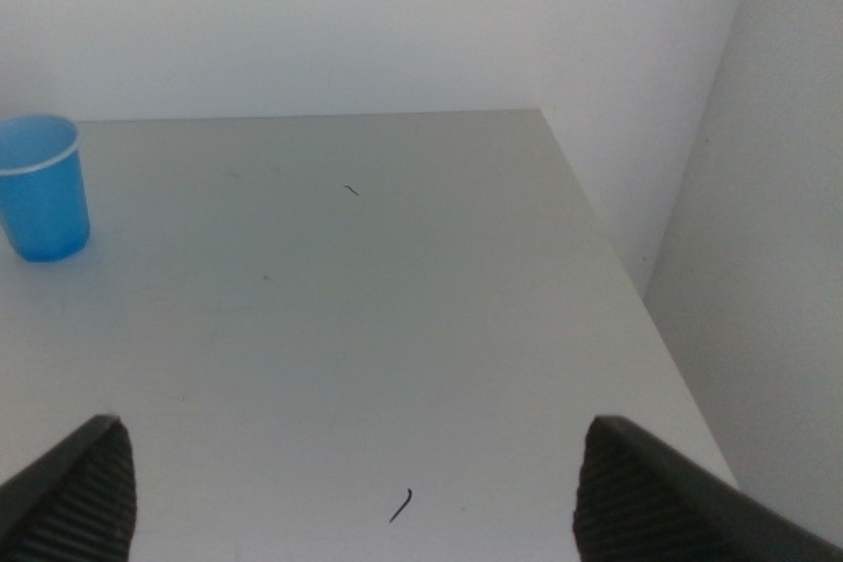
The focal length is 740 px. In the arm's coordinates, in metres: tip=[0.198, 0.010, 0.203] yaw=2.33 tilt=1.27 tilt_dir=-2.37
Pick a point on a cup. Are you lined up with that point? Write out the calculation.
Cup: at (31, 188)
Where the gripper would land, going straight down: below the picture
Error right in the picture ≈ -0.186 m
Error up in the picture ≈ 0.308 m
Picture right, in the arm's axes = (cos(yaw), sin(yaw)) = (cos(2.33), sin(2.33)) = (-0.688, 0.725)
Picture up, in the arm's axes = (-sin(yaw), cos(yaw)) = (-0.725, -0.688)
Move = error right × picture right + error up × picture up = -0.186 × (-0.688, 0.725) + 0.308 × (-0.725, -0.688) = (-0.095, -0.347) m
Target = tip + move = (0.198, 0.010) + (-0.095, -0.347) = (0.103, -0.337) m
Distance to move = √((-0.095)² + (-0.347)²) = 0.360 m
Lined up (within 0.02 m)? 0.360 ≥ 0.02, so no
